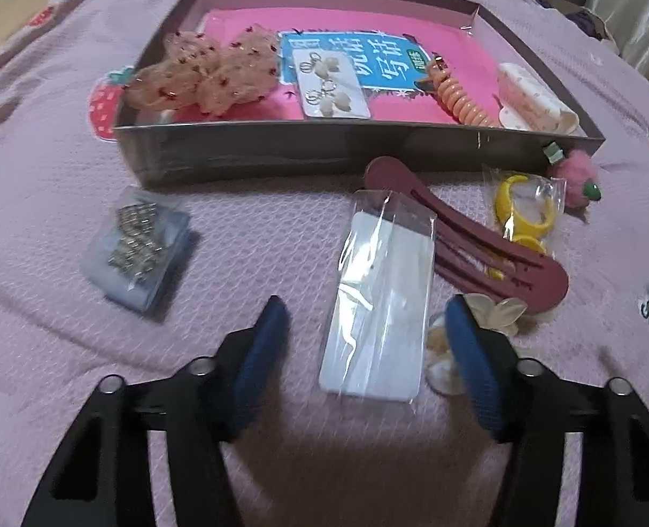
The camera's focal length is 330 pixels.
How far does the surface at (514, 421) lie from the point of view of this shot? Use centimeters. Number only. 6
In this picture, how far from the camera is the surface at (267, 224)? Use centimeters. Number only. 14
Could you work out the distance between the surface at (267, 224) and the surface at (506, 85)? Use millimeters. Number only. 199
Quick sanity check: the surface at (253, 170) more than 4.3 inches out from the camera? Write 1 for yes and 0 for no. 1
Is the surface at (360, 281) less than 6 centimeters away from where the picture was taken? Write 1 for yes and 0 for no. 0
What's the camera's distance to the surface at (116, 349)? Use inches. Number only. 4
